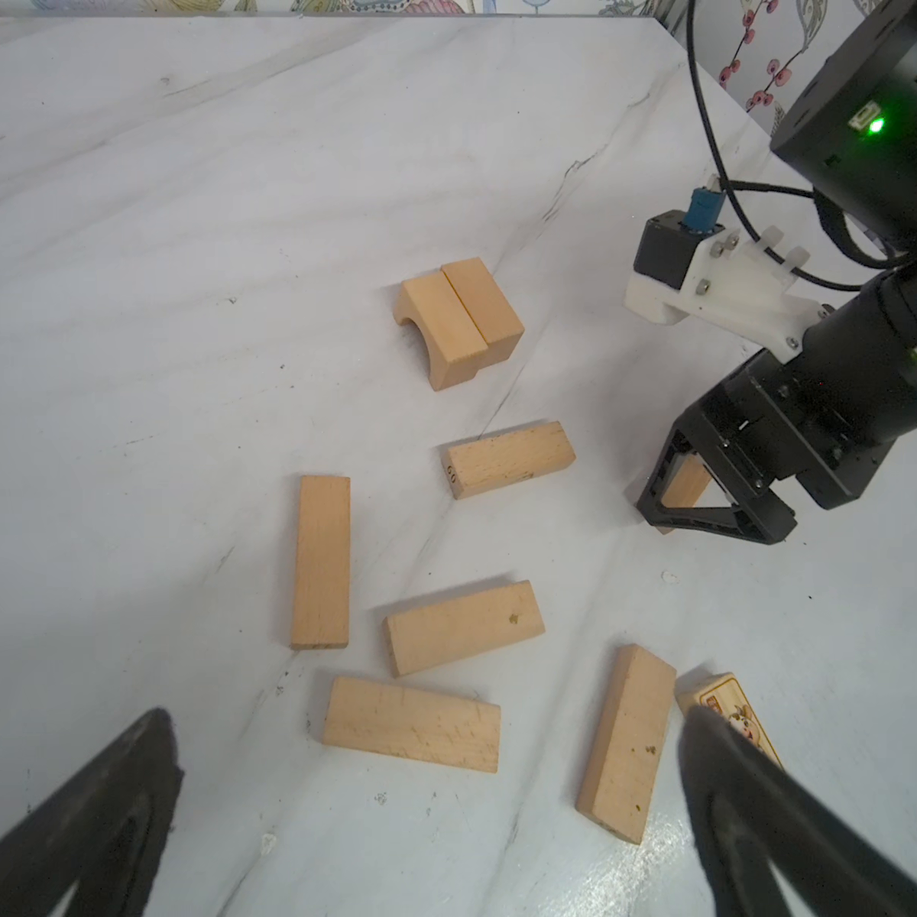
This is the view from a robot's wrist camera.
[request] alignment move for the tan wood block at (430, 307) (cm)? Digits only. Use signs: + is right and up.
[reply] (0.4, 1.9)
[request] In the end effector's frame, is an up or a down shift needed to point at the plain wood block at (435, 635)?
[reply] down
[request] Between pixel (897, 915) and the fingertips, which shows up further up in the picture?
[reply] The fingertips
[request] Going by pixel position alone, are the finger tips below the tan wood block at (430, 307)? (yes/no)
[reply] Yes
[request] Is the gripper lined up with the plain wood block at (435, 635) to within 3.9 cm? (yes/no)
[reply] No
